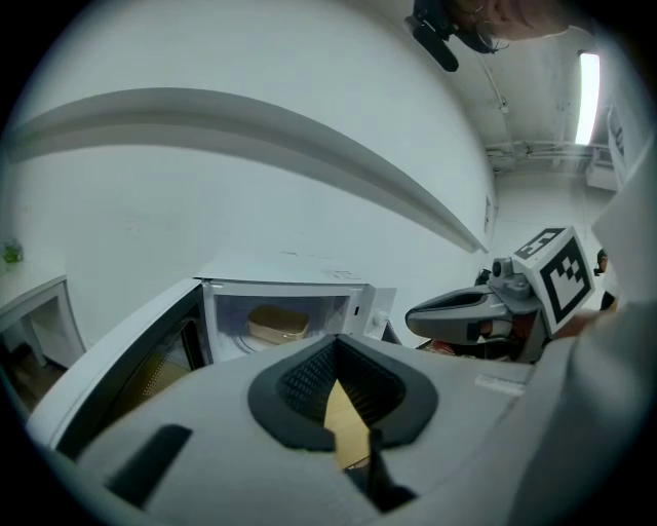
Seen from the camera, the spot at 281,262 lies at a depth of 44.3 cm.
The distance of the spot at 252,162 from the spot at 201,216 is about 28.2 cm.
Between the spot at 271,213 and the tan lidded container at 276,326, the one that lies farther from the camera is the spot at 271,213.
Of the two, the spot at 263,273 and the spot at 333,164, the farther is the spot at 333,164.
In this image, the depth of the spot at 252,162 is roughly 50.9 cm.
From the viewpoint, the spot at 201,216 is farther than the spot at 227,286 by approximately 23.8 cm.
